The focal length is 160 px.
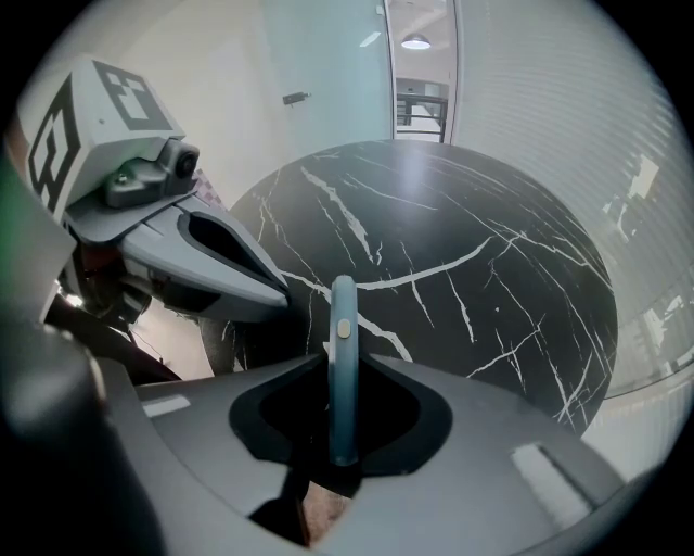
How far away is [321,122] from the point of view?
1.110 meters

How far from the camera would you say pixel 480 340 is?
0.334 feet

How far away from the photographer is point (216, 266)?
0.074 metres

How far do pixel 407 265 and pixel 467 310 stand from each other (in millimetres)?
67

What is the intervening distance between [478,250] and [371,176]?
0.755ft

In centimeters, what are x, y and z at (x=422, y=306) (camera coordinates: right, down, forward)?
(6.1, 2.7, 12.6)

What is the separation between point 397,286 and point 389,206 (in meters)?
0.129

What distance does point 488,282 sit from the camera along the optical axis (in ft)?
0.423

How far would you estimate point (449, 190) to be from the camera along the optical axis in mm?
231

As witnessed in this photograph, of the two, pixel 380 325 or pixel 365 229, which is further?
pixel 365 229

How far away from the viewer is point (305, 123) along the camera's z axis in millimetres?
1097

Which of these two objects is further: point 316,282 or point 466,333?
point 316,282

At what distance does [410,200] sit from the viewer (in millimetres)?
220

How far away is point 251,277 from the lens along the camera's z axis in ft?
0.303

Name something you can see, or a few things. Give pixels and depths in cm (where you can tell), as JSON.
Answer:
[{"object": "slim blue-grey utility knife", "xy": [343, 314]}, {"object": "round black marble table", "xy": [478, 250], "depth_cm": 15.3}]

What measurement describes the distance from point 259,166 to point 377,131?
1.165 meters

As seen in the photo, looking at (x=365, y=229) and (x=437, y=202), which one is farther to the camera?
(x=437, y=202)

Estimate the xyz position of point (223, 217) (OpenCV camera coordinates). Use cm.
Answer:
(-9.7, -4.4, 10.6)
